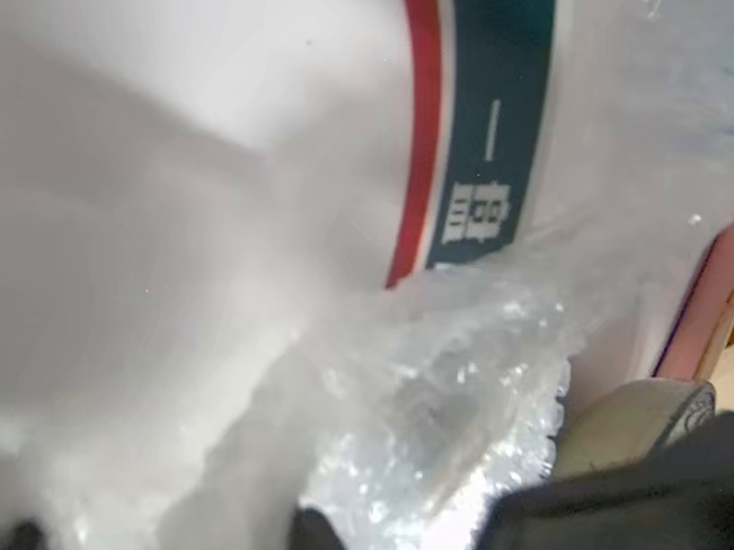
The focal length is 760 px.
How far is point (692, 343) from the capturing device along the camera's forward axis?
0.461 metres

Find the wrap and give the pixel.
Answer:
(426,364)

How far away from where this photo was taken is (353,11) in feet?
0.344

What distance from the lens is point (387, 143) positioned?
130 millimetres

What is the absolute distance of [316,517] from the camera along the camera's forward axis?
0.320ft
